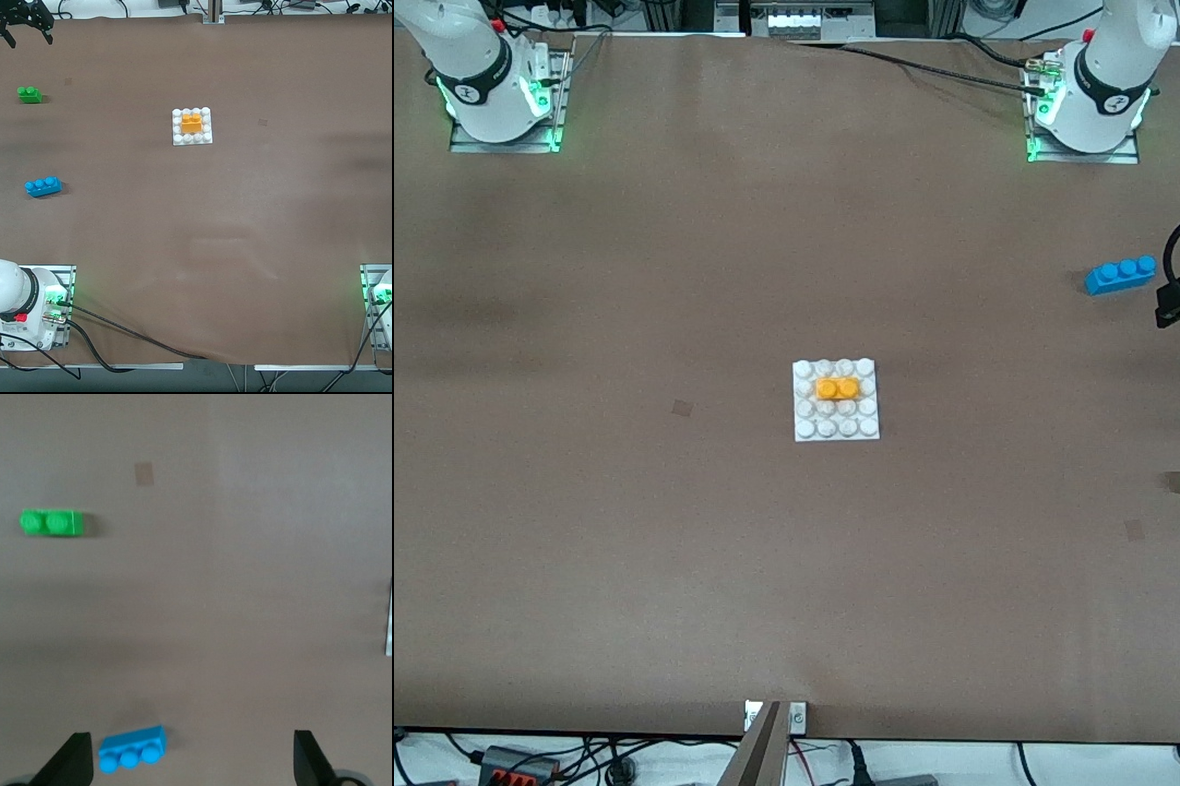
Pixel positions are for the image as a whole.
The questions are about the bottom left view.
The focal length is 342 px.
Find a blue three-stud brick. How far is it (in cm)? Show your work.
Location: (132, 748)
Endpoints: (99, 757), (166, 742)
Span in the image = √((166 - 99)² + (757 - 742)²) = 69 px
Real span ≈ 9.9 cm
Depth = focal length × real span / span in the image = 342 × 9.9 / 69 = 49.1 cm
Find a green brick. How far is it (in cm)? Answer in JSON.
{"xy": [53, 523], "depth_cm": 41.7}
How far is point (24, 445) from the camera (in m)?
0.443
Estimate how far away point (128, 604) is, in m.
0.499
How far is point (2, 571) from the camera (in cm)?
47.6
